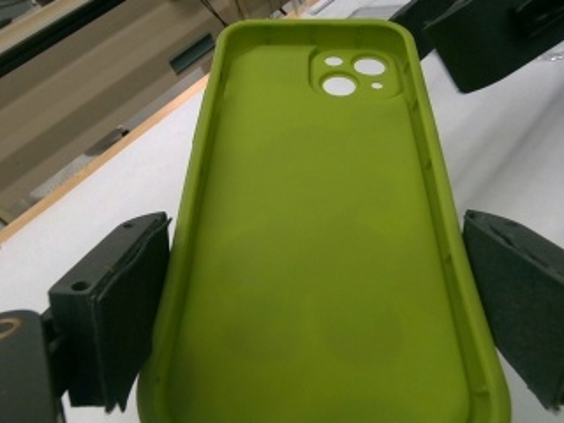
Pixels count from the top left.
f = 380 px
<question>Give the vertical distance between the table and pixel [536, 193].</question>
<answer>around 0.0 inches</answer>
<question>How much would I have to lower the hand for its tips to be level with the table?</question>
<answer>around 3.2 inches</answer>
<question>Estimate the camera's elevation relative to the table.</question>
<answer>around 6.3 inches</answer>
